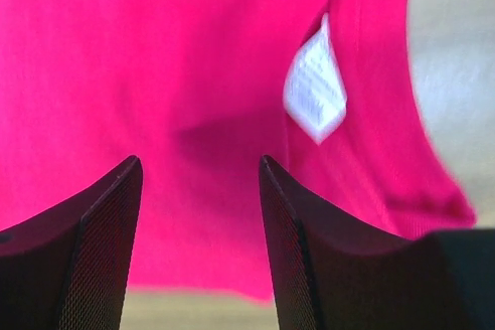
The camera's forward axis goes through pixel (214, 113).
[request] Estimate the offset from the camera to the small white label in centimetres, expressed along x right, y down, z forward.
[reply] (3.6, -0.5, 14.2)
